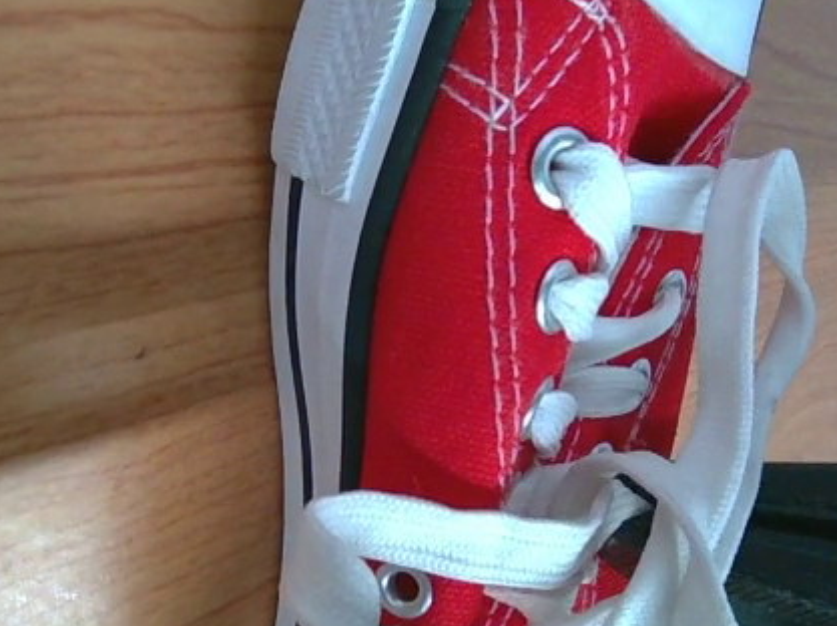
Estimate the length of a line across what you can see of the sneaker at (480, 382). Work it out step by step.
True span ≈ 7.8 cm
Edge pixels: (278, 374), (779, 394)
Apparent span = √((779 − 278)² + (394 − 374)²) = 501 px
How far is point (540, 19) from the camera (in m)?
0.093
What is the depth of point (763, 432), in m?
0.116
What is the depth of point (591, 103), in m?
0.098
